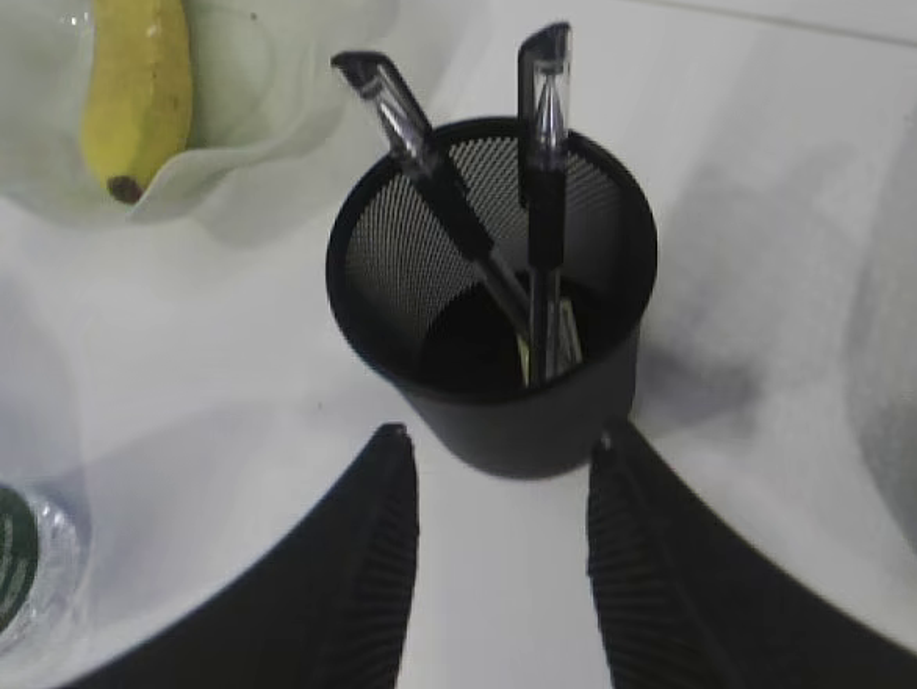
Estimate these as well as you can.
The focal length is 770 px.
Before approaching the banana near (x=136, y=113), how far must I move horizontally and vertically to be lined up? Left 13.6 centimeters, up 0.9 centimeters.
Checking: how far is the banana near (x=136, y=113) from my camera right now? 30.1 centimeters.
